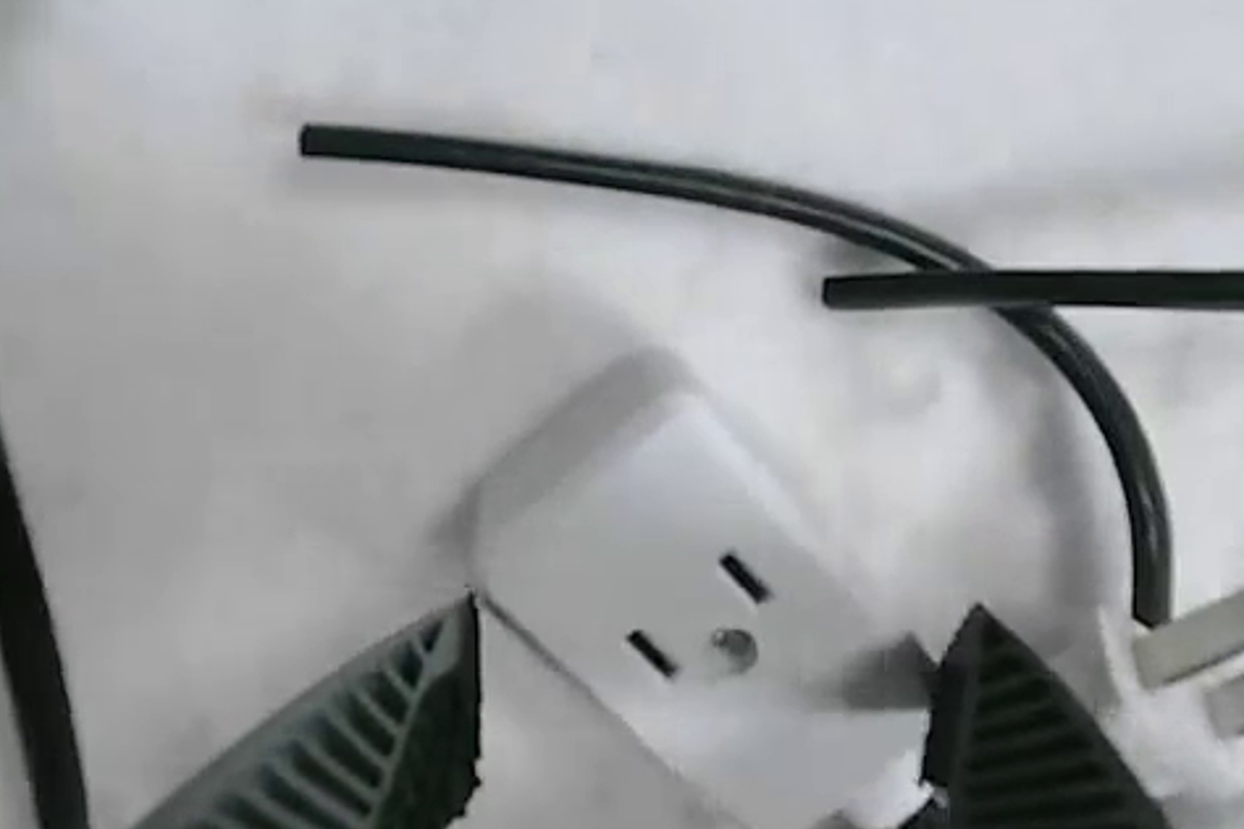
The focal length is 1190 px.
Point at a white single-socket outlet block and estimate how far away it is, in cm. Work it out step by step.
Pixel: (654, 562)
Opposite edges: (530, 431), (863, 788)
Apparent size = √((863 − 530)² + (788 − 431)²) = 488 px
Physical size ≈ 5.5 cm
Depth = focal length × physical size / apparent size = 1190 × 5.5 / 488 = 13.4 cm
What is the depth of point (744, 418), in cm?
11.9
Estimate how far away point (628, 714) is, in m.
0.129
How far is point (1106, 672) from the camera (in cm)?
11.2
